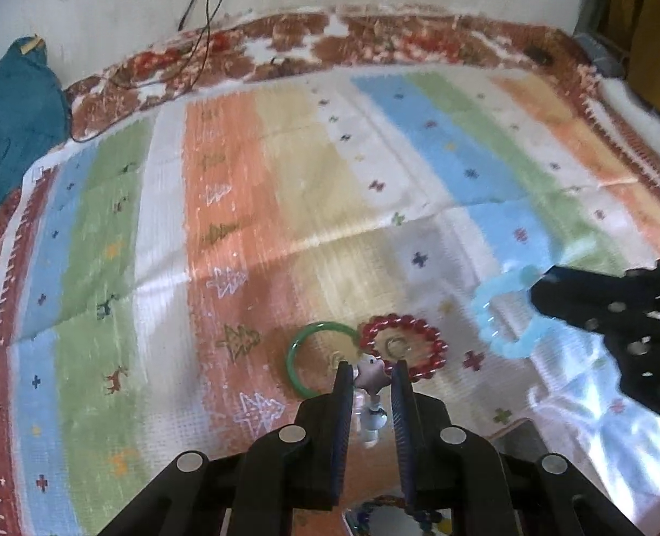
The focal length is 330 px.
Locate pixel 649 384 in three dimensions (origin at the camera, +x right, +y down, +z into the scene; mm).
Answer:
(94, 33, 59)

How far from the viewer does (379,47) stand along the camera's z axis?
665 mm

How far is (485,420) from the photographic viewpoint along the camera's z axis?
0.24 m

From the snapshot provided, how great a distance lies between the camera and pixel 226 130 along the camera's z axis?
1.549 feet

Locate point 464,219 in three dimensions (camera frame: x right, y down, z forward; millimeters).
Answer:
(154, -59, 361)

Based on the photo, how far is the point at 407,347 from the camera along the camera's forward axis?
11.04 inches

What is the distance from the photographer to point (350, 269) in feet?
1.07

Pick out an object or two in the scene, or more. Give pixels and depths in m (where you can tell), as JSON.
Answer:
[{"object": "striped blanket", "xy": [268, 194], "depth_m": 0.389}, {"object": "blue bead bracelet", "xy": [505, 313]}]

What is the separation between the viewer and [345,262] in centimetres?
33.0

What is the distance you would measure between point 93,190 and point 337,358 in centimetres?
45.3

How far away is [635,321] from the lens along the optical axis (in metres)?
0.08

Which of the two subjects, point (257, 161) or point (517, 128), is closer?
point (257, 161)

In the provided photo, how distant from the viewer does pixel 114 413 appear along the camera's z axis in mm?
240

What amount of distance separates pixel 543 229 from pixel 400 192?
193 millimetres

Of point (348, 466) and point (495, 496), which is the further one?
point (348, 466)

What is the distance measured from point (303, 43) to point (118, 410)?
787mm

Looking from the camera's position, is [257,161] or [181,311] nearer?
[181,311]

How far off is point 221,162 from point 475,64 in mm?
671
